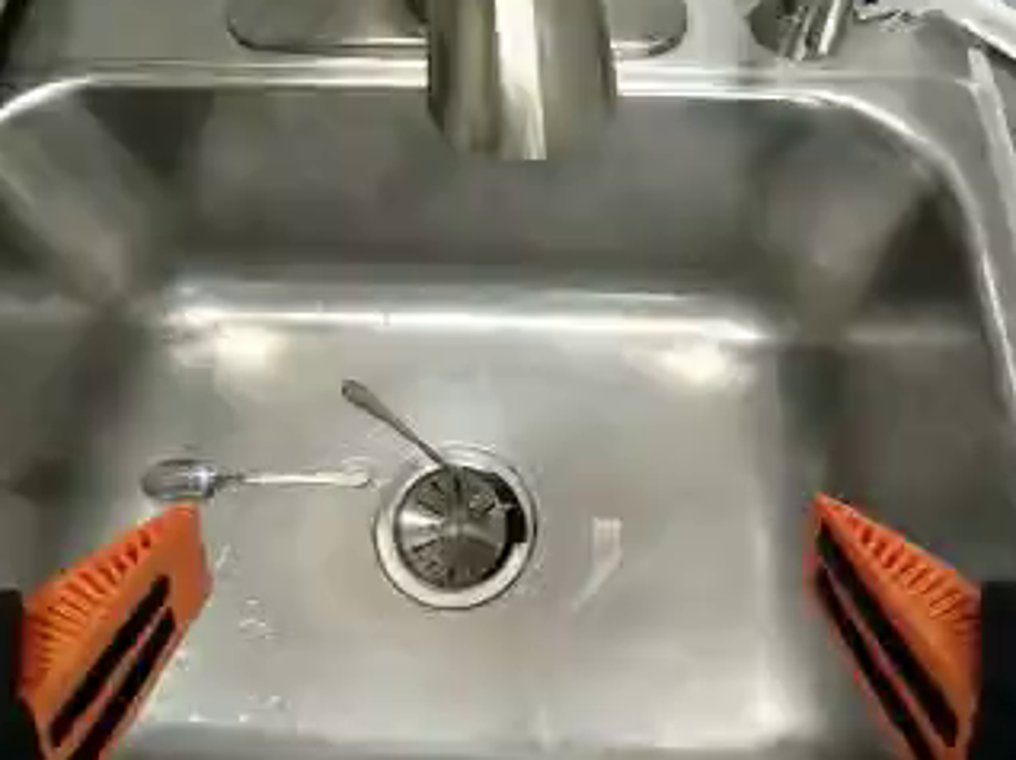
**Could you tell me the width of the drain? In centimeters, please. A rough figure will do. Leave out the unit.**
10

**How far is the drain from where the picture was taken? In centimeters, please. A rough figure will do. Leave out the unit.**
49

